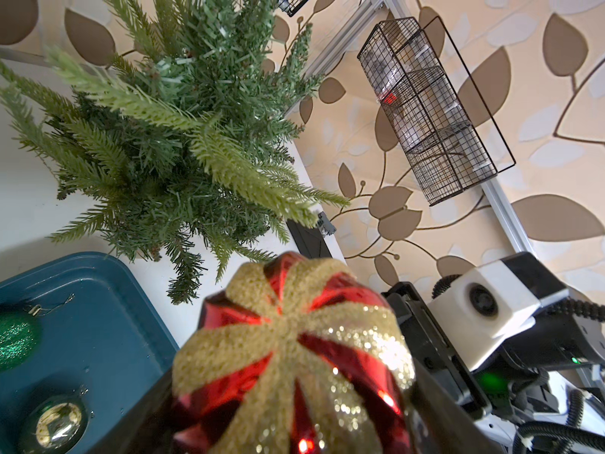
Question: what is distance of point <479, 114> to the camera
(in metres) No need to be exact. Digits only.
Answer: 0.57

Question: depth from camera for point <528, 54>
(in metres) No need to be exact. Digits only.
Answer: 0.51

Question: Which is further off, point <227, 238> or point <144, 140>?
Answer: point <227, 238>

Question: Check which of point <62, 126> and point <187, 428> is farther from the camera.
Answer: point <62, 126>

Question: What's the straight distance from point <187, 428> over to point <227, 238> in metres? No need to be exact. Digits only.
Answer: 0.21

